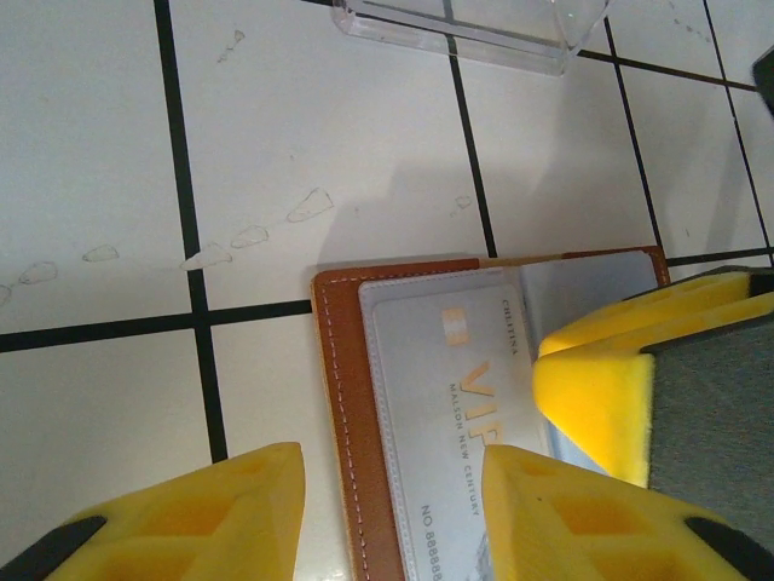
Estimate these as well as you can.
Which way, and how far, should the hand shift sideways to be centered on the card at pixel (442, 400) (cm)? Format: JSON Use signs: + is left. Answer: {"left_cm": -1.6}
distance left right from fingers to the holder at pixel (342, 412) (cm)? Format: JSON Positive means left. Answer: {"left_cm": 1.3}
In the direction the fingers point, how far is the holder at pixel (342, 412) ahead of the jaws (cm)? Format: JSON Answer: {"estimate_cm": 3.5}
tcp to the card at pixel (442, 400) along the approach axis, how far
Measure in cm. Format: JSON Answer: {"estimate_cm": 4.6}
